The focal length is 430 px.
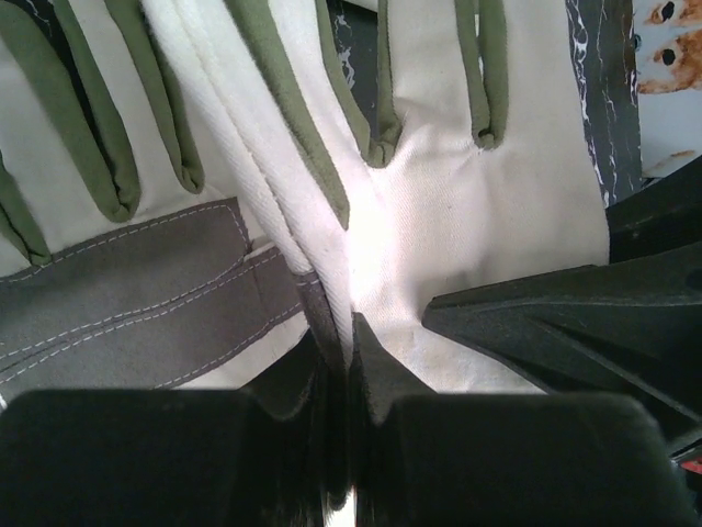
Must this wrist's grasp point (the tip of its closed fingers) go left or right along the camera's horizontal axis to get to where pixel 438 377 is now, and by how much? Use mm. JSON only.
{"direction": "right", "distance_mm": 36}

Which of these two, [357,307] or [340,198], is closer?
[340,198]

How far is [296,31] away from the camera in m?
0.107

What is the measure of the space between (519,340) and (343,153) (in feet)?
0.257

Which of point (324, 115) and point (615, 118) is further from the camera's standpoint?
point (615, 118)

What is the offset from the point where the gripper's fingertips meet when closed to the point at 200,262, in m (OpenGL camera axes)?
(-0.066, 0.021, -0.051)

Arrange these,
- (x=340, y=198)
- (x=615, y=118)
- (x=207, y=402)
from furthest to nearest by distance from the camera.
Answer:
(x=615, y=118) > (x=340, y=198) > (x=207, y=402)

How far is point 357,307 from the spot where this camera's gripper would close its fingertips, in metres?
0.010

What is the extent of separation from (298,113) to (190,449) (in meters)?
0.083

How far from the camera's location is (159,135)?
0.183 m

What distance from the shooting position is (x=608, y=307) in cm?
11.4

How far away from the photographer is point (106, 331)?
0.183 metres

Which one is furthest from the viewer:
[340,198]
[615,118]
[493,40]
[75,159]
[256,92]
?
[615,118]

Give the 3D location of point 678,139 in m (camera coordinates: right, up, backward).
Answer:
(0.411, 0.156, -0.520)

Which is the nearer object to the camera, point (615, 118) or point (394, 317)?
point (394, 317)

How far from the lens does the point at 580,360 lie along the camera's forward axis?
0.422ft

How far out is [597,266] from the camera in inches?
4.52

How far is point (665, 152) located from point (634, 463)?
2.153ft

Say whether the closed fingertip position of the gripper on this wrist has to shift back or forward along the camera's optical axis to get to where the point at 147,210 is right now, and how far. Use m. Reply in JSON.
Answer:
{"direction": "forward", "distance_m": 0.036}

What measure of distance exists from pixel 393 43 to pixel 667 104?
1.783 feet

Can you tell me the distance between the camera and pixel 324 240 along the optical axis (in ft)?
0.332

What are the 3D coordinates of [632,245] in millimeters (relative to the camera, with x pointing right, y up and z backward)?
(79, 6, -115)

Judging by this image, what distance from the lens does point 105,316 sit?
18.3 centimetres

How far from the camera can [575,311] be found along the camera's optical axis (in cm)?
11.9

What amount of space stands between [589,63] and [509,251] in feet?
1.243

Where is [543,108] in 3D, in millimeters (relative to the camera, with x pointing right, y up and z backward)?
(61, 48, -130)
